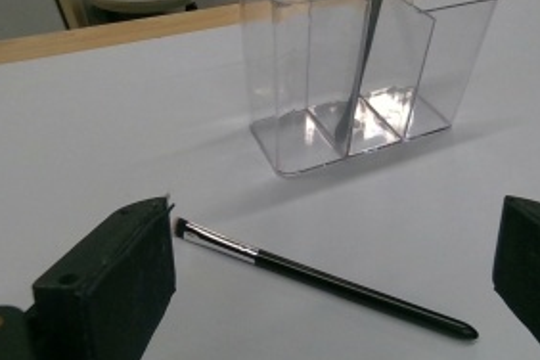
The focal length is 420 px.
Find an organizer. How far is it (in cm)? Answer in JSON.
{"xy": [362, 50], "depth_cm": 20.1}
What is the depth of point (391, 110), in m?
0.239
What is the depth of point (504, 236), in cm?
9.3
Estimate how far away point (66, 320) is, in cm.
6.2
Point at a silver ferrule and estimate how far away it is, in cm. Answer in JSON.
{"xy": [200, 236], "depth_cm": 21.1}
